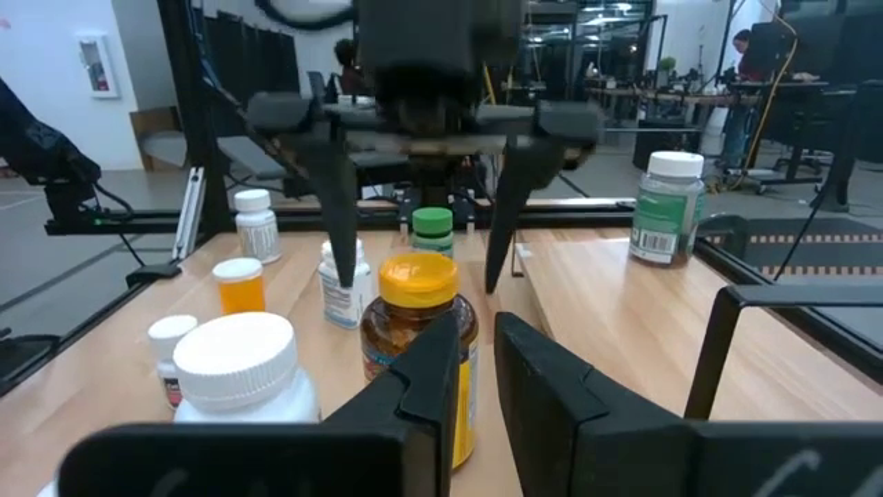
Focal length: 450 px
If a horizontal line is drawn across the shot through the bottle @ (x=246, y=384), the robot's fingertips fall above it.
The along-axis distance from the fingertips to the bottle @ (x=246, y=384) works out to 5.8 centimeters.
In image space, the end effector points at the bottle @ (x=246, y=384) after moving down.
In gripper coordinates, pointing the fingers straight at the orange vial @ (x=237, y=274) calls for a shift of 20.2 centimeters left and 11.5 centimeters down.
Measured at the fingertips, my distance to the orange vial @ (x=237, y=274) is 37.6 centimeters.
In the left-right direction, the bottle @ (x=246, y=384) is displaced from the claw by 9.1 centimeters left.
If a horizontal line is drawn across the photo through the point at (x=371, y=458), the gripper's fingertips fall above it.
